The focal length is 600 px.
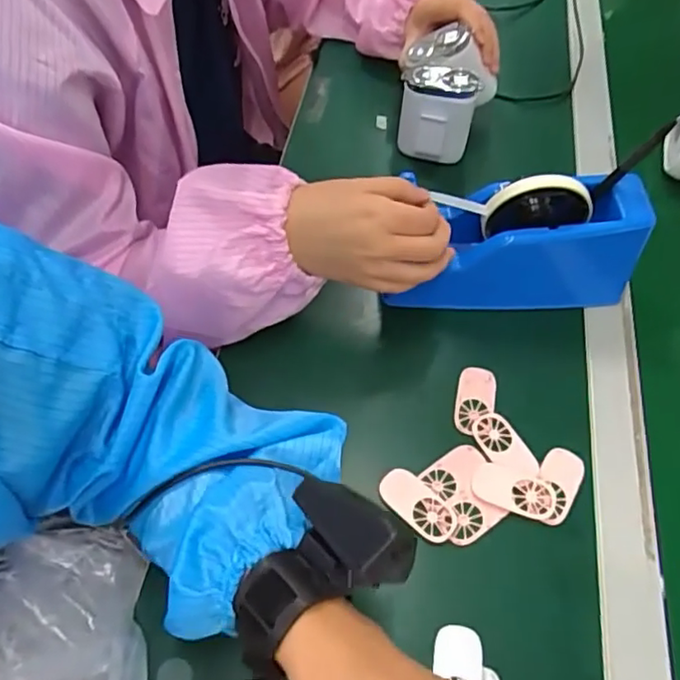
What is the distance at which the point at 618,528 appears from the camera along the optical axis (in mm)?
416

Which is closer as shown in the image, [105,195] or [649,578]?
[649,578]

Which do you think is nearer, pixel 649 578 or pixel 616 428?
pixel 649 578

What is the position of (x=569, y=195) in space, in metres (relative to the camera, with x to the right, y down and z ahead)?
(0.172, -0.108, 0.447)

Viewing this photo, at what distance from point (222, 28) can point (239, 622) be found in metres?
0.597

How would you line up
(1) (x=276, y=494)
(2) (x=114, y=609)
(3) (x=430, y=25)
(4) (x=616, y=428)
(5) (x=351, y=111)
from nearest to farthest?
(1) (x=276, y=494), (2) (x=114, y=609), (4) (x=616, y=428), (3) (x=430, y=25), (5) (x=351, y=111)

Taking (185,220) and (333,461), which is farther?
(185,220)

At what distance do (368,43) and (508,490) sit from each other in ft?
1.735

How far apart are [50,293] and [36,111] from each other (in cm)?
17.3

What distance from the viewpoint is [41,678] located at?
0.308 m

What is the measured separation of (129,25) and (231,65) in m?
0.258

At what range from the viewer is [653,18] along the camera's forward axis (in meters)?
0.945

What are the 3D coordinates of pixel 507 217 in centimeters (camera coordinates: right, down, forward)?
(13.0, -9.5, 46.4)

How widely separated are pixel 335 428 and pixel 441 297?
17.3 centimetres

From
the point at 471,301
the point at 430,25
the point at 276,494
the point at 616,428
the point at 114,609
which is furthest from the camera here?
the point at 430,25

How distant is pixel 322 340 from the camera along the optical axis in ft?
1.746

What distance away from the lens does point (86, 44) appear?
428 millimetres

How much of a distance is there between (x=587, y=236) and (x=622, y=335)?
0.350 feet

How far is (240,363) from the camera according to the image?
1.767 feet

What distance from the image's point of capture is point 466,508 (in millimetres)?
417

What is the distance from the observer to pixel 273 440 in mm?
357

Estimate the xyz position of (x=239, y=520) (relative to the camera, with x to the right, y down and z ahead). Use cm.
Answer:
(-5.0, 9.1, 30.1)

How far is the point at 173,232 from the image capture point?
422 millimetres
